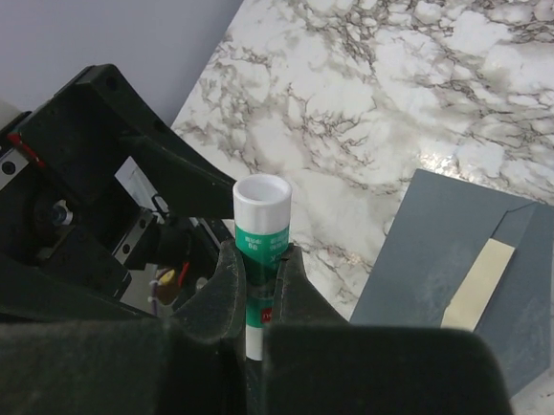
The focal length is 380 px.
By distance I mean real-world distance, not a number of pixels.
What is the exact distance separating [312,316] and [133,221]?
18.5 centimetres

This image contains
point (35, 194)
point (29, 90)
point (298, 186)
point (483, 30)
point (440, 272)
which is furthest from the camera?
point (29, 90)

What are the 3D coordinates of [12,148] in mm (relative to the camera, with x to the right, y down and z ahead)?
(-121, -27, 171)

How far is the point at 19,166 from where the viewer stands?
0.173 meters

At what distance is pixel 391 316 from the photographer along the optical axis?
354 millimetres

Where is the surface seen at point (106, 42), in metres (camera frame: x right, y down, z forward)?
(-0.292, -0.283, 0.639)

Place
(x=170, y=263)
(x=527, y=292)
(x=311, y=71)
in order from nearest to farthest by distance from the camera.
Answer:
1. (x=527, y=292)
2. (x=311, y=71)
3. (x=170, y=263)

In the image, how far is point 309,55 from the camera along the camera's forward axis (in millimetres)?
522

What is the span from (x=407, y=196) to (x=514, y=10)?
0.201 metres

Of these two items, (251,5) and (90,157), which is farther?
(251,5)

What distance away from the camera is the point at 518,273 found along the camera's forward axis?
0.288 meters

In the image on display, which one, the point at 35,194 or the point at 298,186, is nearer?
the point at 35,194

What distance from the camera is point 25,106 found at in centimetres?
63.4

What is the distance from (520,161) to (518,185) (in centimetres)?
2.1

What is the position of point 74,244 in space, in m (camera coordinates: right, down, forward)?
(-0.102, 0.018, 0.189)

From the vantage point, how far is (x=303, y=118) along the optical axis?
1.644ft

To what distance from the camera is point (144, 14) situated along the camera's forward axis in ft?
2.114

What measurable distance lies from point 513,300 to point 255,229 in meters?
0.257

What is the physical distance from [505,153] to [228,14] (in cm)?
58.5

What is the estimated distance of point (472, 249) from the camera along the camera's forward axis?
0.319 meters

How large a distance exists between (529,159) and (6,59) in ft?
2.361

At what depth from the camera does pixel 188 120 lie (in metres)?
0.708

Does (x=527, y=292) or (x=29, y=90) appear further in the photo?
(x=29, y=90)
